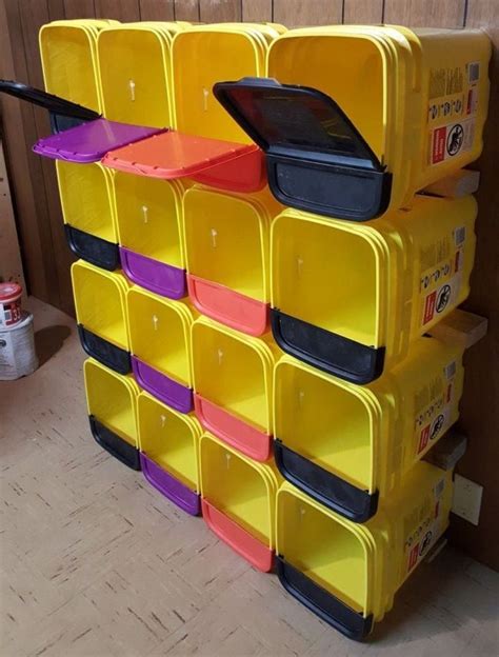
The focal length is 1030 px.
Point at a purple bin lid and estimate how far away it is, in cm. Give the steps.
Position in the image: (92, 140)
Edges: (34, 151), (166, 128)
Span in the image = sqrt((166 - 34)^2 + (151 - 128)^2) = 134 px
Physical span ≈ 23.6 cm
Distance = focal length * physical span / span in the image = 1030 * 23.6 / 134 = 181.4 cm
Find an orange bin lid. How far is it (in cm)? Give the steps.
Position in the image: (193, 160)
Edges: (106, 154), (264, 168)
Span in the image = sqrt((264 - 106)^2 + (168 - 154)^2) = 159 px
Physical span ≈ 25.0 cm
Distance = focal length * physical span / span in the image = 1030 * 25.0 / 159 = 161.9 cm
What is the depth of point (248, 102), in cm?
144.5
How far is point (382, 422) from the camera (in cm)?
156.7
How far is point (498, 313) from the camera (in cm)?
172.2
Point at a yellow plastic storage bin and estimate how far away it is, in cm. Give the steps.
Position in the image: (364, 114)
Edges: (251, 135), (486, 88)
Span in the image = sqrt((486 - 251)^2 + (135 - 88)^2) = 240 px
Physical span ≈ 34.3 cm
Distance = focal length * physical span / span in the image = 1030 * 34.3 / 240 = 147.2 cm
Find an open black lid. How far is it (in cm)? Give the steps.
Position in the image: (308, 147)
Edges: (220, 82), (380, 213)
Span in the image = sqrt((380 - 220)^2 + (213 - 82)^2) = 207 px
Physical span ≈ 29.1 cm
Distance = focal length * physical span / span in the image = 1030 * 29.1 / 207 = 144.8 cm
